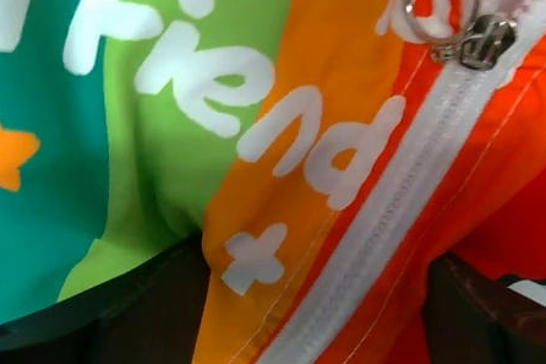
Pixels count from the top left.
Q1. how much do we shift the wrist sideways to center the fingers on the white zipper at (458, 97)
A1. 3.8 centimeters to the right

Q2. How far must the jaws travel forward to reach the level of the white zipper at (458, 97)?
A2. roughly 1.4 centimeters

